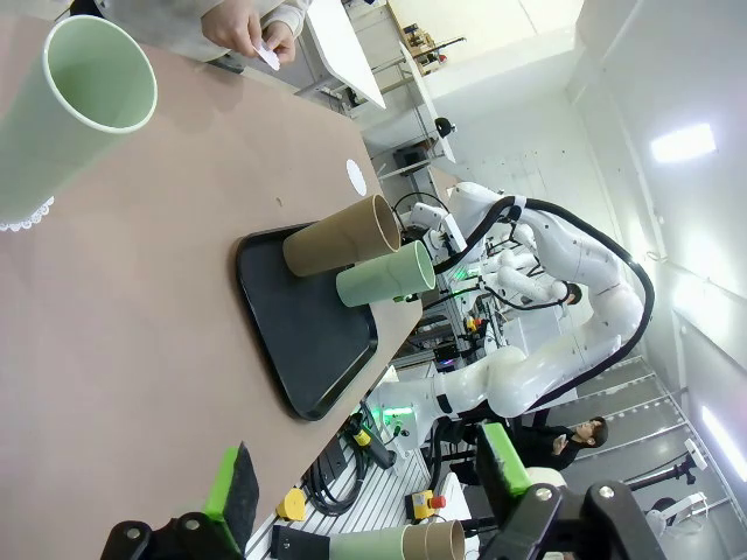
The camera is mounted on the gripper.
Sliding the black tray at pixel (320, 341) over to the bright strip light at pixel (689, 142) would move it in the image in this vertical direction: up.
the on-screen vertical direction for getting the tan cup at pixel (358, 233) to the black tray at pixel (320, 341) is down
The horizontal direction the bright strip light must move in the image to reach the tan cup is left.
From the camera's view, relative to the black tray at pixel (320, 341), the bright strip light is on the right.
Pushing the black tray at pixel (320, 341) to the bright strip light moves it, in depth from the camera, farther
